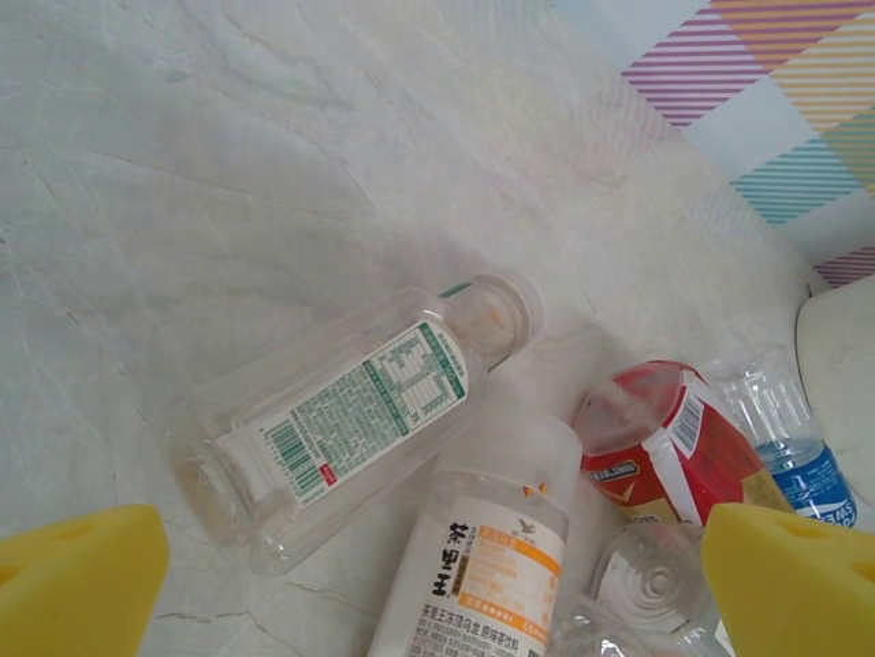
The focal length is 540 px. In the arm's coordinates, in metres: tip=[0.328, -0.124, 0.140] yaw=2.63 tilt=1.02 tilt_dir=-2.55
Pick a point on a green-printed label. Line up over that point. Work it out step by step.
Green-printed label: pixel (332, 434)
Spot straight below the gripper: (289, 544)
Gap right in the image ≈ 0.009 m
Gap up in the image ≈ 0.029 m
Image right, in the arm's axes = (cos(yaw), sin(yaw)) = (cos(2.63), sin(2.63)) = (-0.872, 0.490)
Image up, in the arm's axes = (-sin(yaw), cos(yaw)) = (-0.490, -0.872)
Move = gap right * image right + gap up * image up = 0.009 * (-0.872, 0.490) + 0.029 * (-0.490, -0.872) = (-0.022, -0.021) m
Goal = tip + move = (0.328, -0.124) + (-0.022, -0.021) = (0.306, -0.145) m
Distance to move = sqrt((-0.022)^2 + (-0.021)^2) = 0.030 m
Lined up already (within 0.02 m)? 0.030 >= 0.02, so no
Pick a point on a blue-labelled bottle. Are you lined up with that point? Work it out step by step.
Blue-labelled bottle: pixel (760, 389)
Spot straight below the gripper: (289, 544)
Gap right in the image ≈ 0.292 m
Gap up in the image ≈ 0.092 m
Image right, in the arm's axes = (cos(yaw), sin(yaw)) = (cos(2.63), sin(2.63)) = (-0.872, 0.490)
Image up, in the arm's axes = (-sin(yaw), cos(yaw)) = (-0.490, -0.872)
Move = gap right * image right + gap up * image up = 0.292 * (-0.872, 0.490) + 0.092 * (-0.490, -0.872) = (-0.300, 0.063) m
Goal = tip + move = (0.328, -0.124) + (-0.300, 0.063) = (0.028, -0.061) m
Distance to move = sqrt((-0.300)^2 + 0.063^2) = 0.307 m
Lined up (within 0.02 m)? 0.307 >= 0.02, so no
